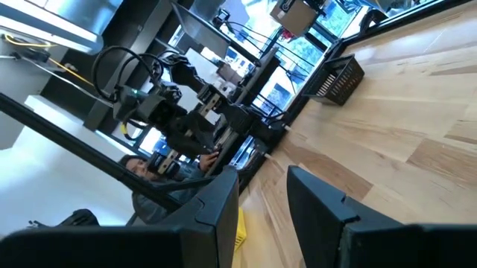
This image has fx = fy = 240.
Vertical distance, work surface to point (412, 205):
0.0 inches
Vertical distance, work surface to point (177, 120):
10.6 inches
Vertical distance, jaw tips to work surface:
7.8 inches
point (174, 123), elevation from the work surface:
10.7 inches
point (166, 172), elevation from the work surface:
9.3 inches
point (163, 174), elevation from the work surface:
9.4 inches
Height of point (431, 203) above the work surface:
0.0 inches
